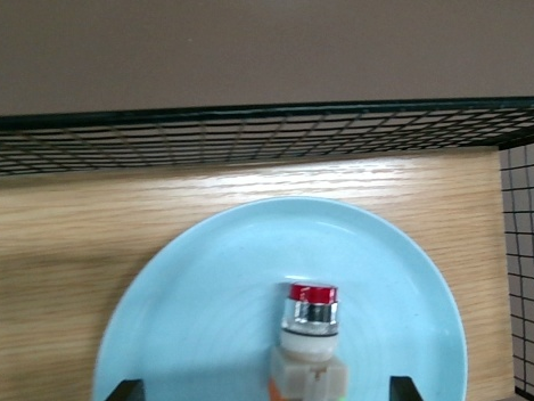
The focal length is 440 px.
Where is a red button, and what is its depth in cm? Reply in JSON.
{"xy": [309, 369], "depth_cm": 20.4}
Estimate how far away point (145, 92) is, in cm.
36.5
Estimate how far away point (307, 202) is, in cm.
22.4
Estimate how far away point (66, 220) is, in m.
0.211
